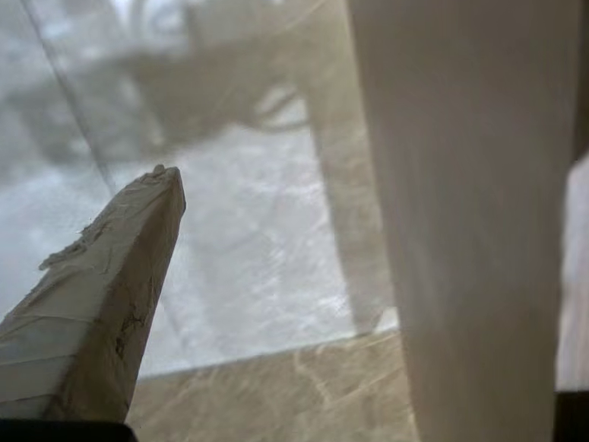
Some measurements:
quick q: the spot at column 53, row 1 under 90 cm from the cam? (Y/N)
Y

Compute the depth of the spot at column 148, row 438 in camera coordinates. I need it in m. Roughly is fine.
0.63 m

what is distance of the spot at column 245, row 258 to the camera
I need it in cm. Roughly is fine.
60 cm

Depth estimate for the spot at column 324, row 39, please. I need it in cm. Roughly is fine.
47 cm

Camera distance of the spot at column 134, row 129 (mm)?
519 mm

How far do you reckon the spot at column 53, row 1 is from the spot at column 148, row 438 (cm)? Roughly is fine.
50 cm

